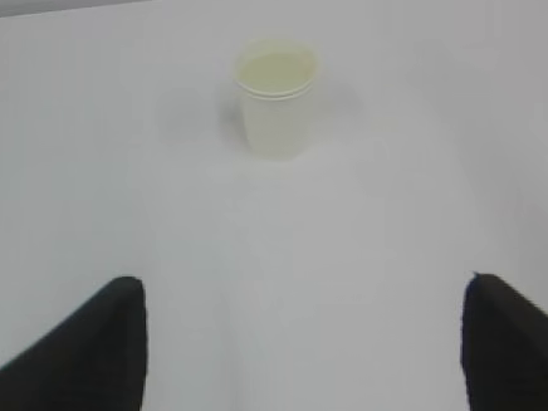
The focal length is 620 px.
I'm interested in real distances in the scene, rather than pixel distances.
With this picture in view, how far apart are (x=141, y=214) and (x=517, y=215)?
27.3 cm

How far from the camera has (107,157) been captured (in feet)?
1.623

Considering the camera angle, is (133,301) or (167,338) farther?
(167,338)

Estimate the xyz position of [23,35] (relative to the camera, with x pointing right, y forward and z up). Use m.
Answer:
(-0.245, 0.605, 0.166)

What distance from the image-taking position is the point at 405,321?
39.4cm

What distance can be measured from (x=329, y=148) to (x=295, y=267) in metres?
0.117

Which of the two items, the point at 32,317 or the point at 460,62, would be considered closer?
the point at 32,317

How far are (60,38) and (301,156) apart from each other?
0.929 feet

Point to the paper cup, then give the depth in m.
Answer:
(277, 102), 0.430 m

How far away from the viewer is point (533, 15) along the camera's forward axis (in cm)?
61.2

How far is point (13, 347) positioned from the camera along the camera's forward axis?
0.391m

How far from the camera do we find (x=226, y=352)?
0.384 metres

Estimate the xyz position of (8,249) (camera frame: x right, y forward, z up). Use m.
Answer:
(-0.183, 0.438, -0.030)

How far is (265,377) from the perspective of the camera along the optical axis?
1.225ft

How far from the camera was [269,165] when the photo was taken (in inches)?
19.10

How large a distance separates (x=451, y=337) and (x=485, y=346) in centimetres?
29.3

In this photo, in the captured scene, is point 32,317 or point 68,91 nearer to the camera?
point 32,317

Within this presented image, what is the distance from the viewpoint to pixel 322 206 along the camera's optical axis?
0.456 meters
